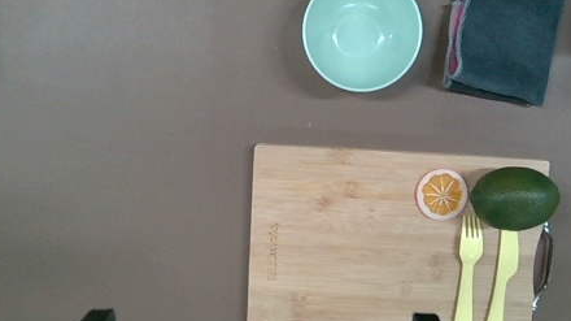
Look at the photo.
Is the green avocado lost if only the right half of the frame is kept?
(A) no
(B) yes
A

To move the green avocado farther from the frame's centre, would a left or right pan of the camera help?
(A) left
(B) right
A

